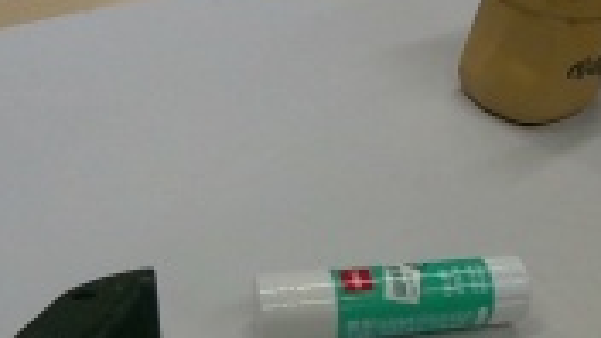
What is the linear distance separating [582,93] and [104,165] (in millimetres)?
244

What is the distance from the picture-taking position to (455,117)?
1.304 ft

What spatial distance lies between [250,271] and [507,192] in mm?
131

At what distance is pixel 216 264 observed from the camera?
289mm

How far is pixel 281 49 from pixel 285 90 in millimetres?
50

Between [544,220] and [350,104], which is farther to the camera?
[350,104]

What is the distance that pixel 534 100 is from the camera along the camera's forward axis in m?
0.385

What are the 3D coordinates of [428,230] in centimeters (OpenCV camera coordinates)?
(5.5, 2.7, 31.5)

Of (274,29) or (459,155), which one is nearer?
(459,155)

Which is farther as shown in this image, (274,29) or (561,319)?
(274,29)

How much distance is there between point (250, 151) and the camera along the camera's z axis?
1.172ft

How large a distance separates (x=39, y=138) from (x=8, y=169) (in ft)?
0.086

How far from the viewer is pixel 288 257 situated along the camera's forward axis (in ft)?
0.968

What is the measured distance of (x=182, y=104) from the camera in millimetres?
389

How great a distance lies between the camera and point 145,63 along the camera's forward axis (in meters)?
0.423

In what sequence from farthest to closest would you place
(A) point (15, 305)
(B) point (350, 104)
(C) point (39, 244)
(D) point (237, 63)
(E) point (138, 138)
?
1. (D) point (237, 63)
2. (B) point (350, 104)
3. (E) point (138, 138)
4. (C) point (39, 244)
5. (A) point (15, 305)

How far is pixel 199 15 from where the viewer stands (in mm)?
482

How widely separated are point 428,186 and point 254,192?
0.264 ft

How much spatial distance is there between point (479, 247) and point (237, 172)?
0.373ft

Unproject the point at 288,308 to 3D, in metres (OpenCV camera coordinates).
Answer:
(-0.004, 0.046, 0.242)

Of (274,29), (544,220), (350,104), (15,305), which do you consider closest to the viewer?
(15,305)

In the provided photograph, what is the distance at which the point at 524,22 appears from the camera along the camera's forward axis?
1.228ft

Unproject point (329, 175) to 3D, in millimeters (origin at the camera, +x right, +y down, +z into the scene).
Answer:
(14, 4, 345)
